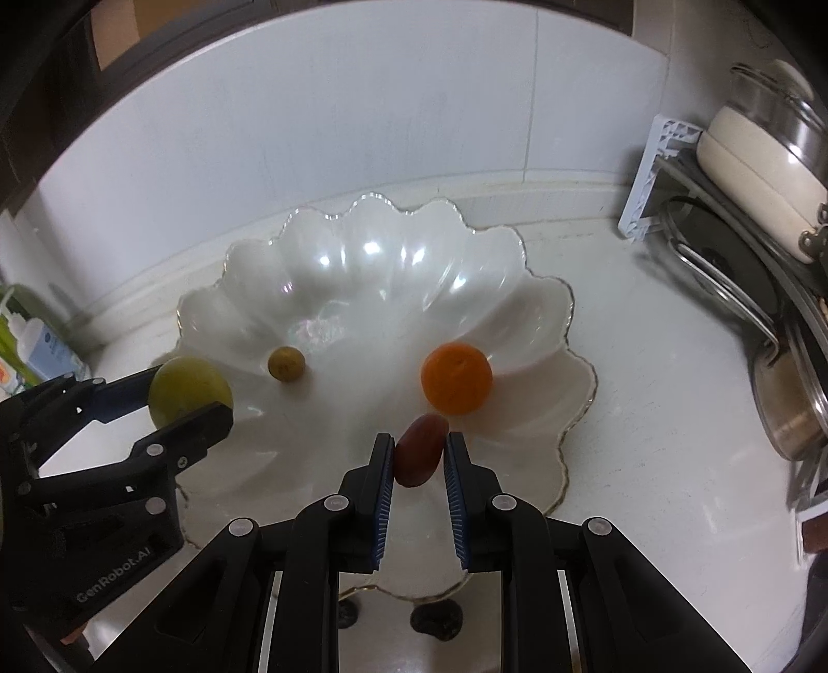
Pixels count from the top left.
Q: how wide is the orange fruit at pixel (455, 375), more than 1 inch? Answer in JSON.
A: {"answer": true}
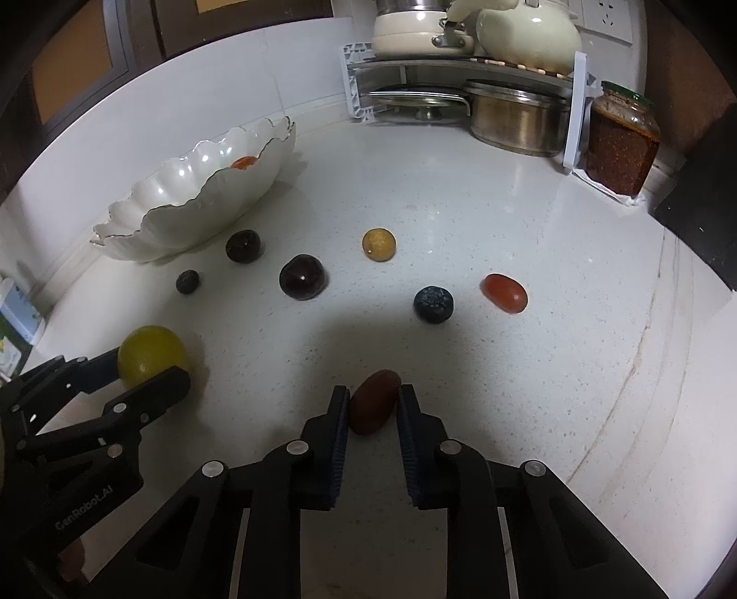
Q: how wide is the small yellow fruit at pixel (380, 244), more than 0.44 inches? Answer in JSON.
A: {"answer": true}
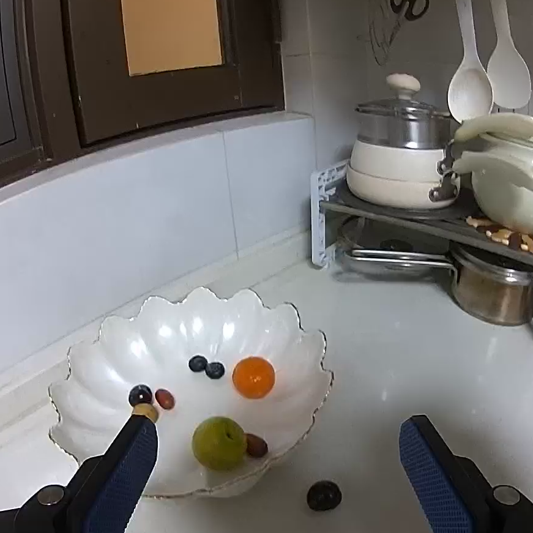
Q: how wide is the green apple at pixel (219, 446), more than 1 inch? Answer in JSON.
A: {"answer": true}
